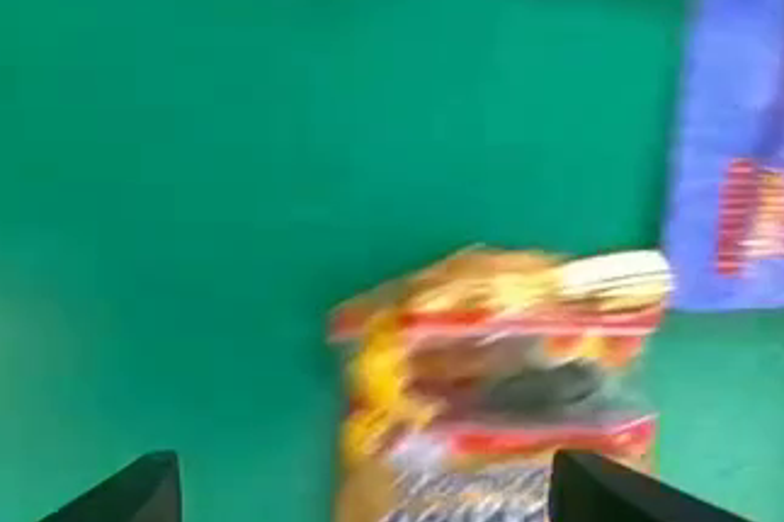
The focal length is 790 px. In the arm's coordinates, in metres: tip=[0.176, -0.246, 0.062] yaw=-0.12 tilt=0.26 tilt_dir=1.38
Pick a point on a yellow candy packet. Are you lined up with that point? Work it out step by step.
Yellow candy packet: at (493, 343)
Spot straight below the gripper: (351, 406)
Error right in the image ≈ 0.030 m
Error up in the image ≈ 0.014 m
Image right, in the arm's axes = (cos(yaw), sin(yaw)) = (cos(-0.12), sin(-0.12)) = (0.993, -0.120)
Image up, in the arm's axes = (-sin(yaw), cos(yaw)) = (0.120, 0.993)
Move = error right × image right + error up × image up = 0.030 × (0.993, -0.120) + 0.014 × (0.120, 0.993) = (0.031, 0.010) m
Goal = tip + move = (0.176, -0.246) + (0.031, 0.010) = (0.207, -0.236) m
Distance to move = √(0.031² + 0.010²) = 0.033 m
Lined up (within 0.02 m)? 0.033 ≥ 0.02, so no
